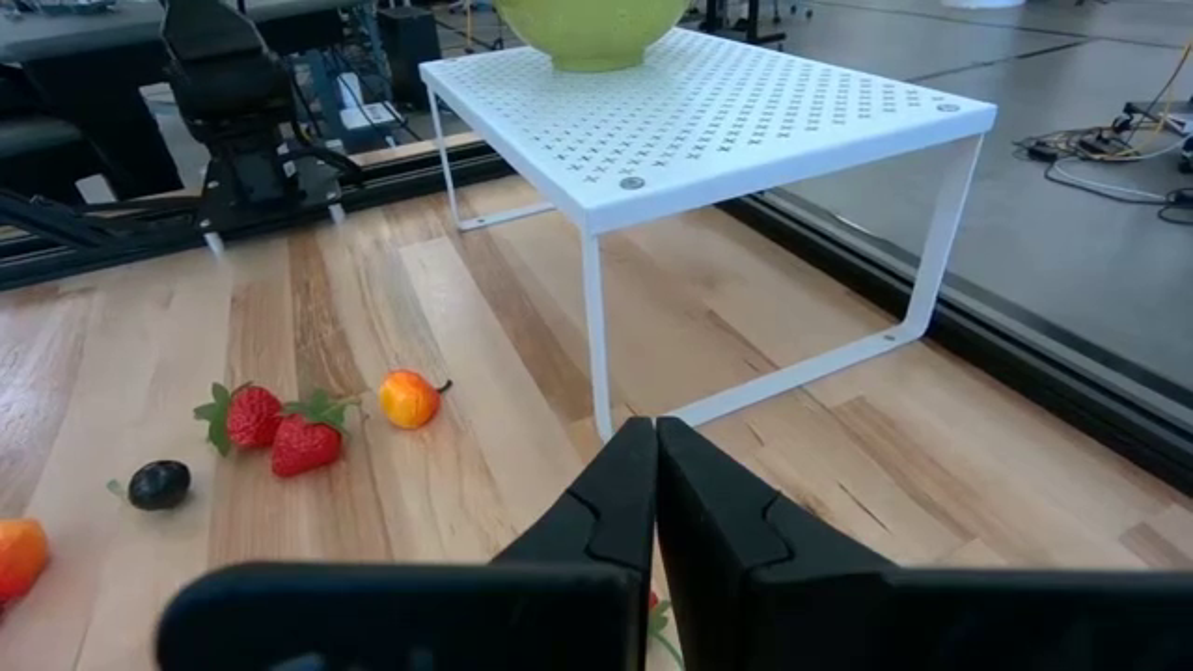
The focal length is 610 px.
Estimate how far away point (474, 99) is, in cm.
35.9
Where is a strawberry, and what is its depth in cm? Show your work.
Pixel: (243, 416)
Edges: (236, 445), (239, 389)
Span in the image = √((239 − 236)² + (445 − 389)²) = 56 px
Real span ≈ 3.0 cm
Distance = focal length × real span ÷ span in the image = 610 × 3.0 ÷ 56 = 32.7 cm
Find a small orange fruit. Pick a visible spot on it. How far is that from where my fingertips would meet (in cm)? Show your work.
Where the fingertips would meet: pixel (659, 439), depth ≈ 10.9 cm
Small orange fruit: pixel (23, 537), depth ≈ 26.5 cm
Forward = object depth − fingertip depth = 26.5 − 10.9 = 15.6 cm
Right of the fingertips ≈ -26.6 cm
Down from the fingertips ≈ 7.1 cm
Total distance = √(forward² + right² + down²) = √(15.6² + (-26.6)² + 7.1²) = 31.6 cm
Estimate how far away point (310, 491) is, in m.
0.30
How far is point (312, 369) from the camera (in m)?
0.39
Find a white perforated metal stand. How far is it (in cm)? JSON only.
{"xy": [668, 136], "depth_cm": 28.4}
